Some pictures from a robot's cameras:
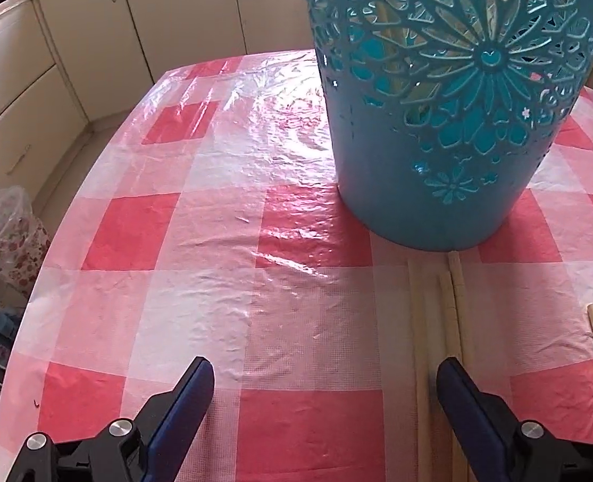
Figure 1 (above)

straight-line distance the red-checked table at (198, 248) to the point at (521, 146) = 151 mm
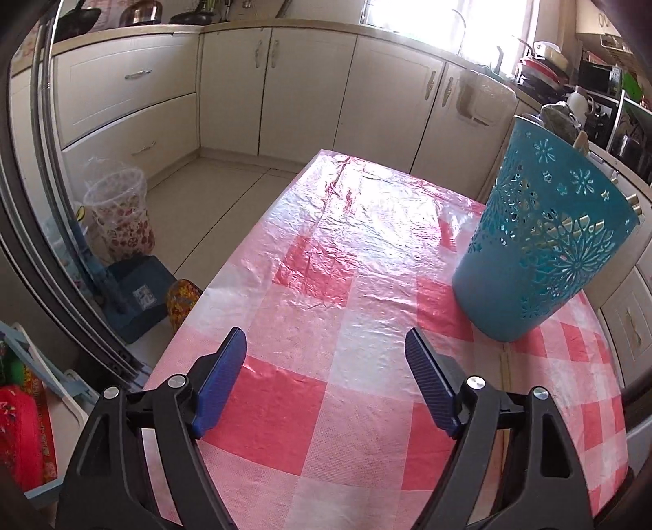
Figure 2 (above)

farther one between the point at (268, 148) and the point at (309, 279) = The point at (268, 148)
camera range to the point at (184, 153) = 1077 mm
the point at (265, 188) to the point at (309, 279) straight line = 1002 mm
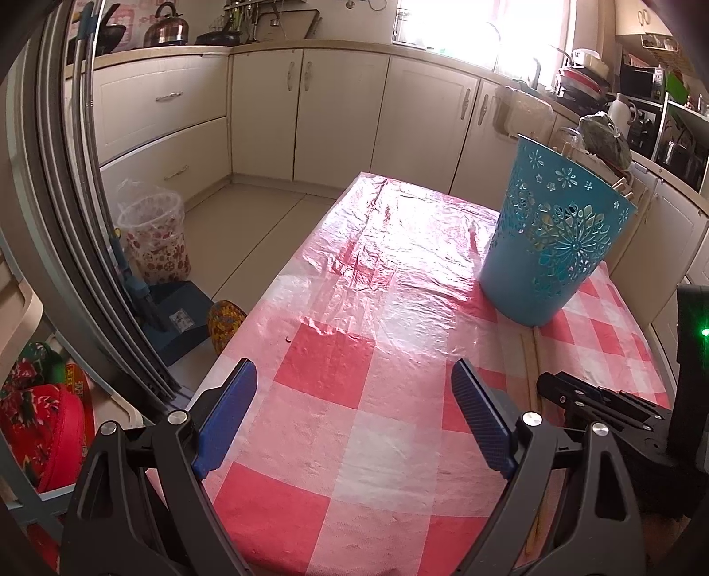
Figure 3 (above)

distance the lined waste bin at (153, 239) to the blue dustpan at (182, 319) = 242 mm
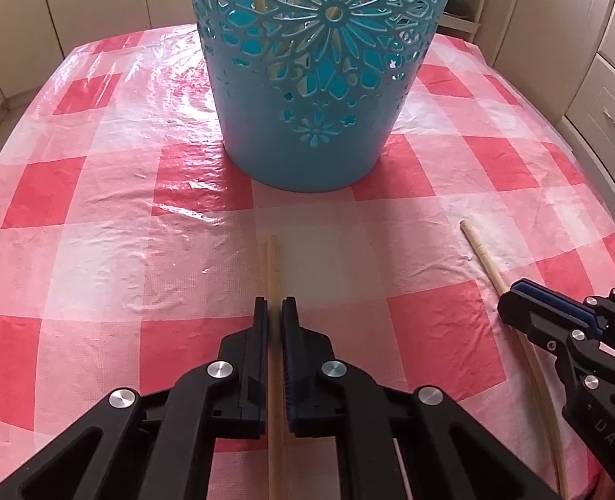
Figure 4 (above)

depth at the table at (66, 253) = 128 mm
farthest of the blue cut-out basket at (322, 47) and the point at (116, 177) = The point at (116, 177)
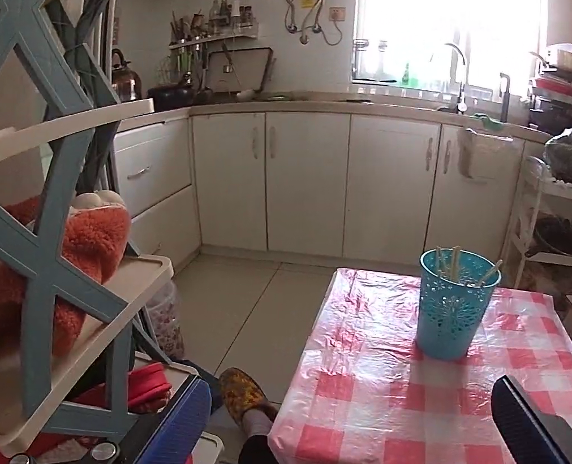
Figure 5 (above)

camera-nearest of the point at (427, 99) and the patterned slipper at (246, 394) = The patterned slipper at (246, 394)
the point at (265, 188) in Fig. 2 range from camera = 1082 mm
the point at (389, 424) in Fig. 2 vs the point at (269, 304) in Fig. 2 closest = The point at (389, 424) in Fig. 2
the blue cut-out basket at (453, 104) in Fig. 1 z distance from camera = 85 mm
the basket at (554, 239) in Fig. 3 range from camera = 170 mm
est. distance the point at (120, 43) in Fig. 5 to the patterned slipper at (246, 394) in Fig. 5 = 1892 mm
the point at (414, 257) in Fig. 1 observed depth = 147 mm
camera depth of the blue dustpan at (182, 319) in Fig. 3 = 657 mm
